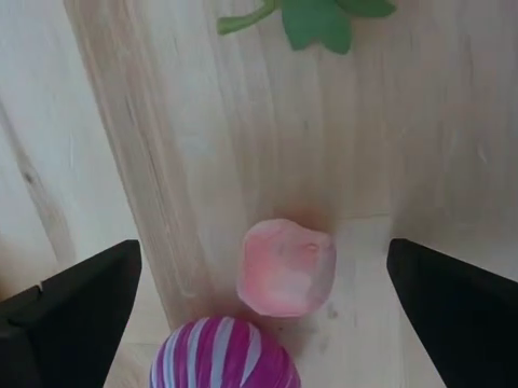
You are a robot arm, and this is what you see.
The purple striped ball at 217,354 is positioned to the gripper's left.
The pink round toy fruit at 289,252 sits 101 mm from the camera.
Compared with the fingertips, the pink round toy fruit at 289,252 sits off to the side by 5 mm to the right.
